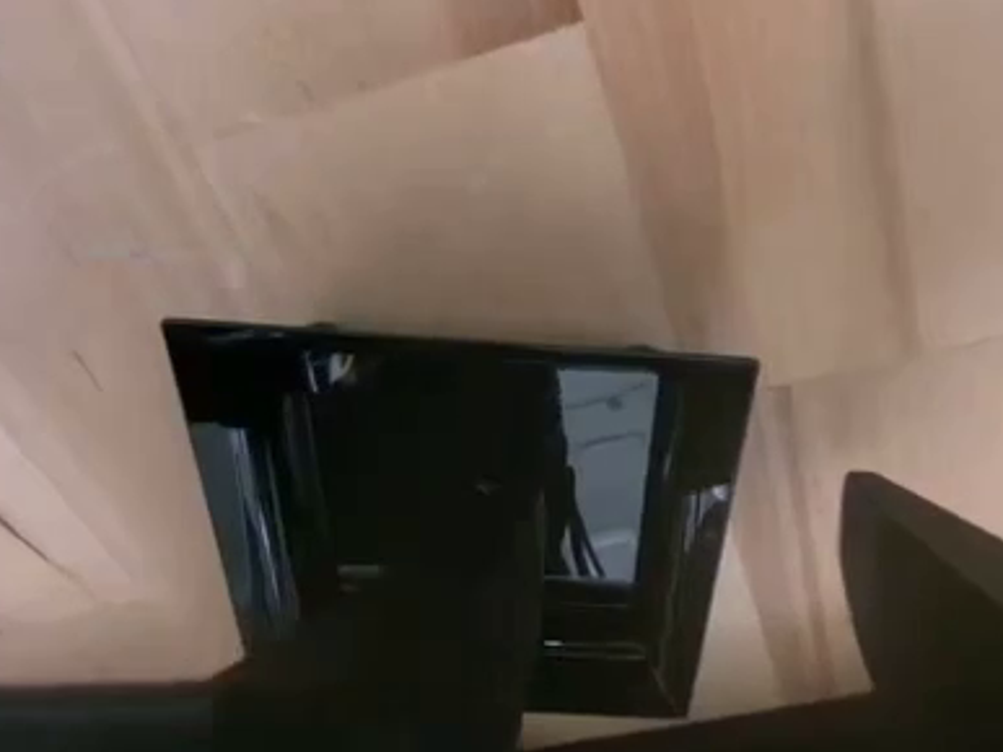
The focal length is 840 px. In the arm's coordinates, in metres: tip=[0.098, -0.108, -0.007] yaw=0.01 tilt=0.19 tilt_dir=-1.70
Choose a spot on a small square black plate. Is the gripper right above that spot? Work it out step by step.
Small square black plate: at (579, 478)
Where the gripper would land: (702, 508)
Gap right in the image ≈ -0.015 m
Gap up in the image ≈ 0.012 m
Image right, in the arm's axes = (cos(yaw), sin(yaw)) = (cos(0.01), sin(0.01)) = (1.000, 0.010)
Image up, in the arm's axes = (-sin(yaw), cos(yaw)) = (-0.010, 1.000)
Move = gap right × image right + gap up × image up = -0.015 × (1.000, 0.010) + 0.012 × (-0.010, 1.000) = (-0.015, 0.012) m
Goal = tip + move = (0.098, -0.108) + (-0.015, 0.012) = (0.083, -0.096) m
Length of the move = √((-0.015)² + 0.012²) = 0.019 m
Lined up (within 0.02 m)? 0.019 < 0.02, so yes
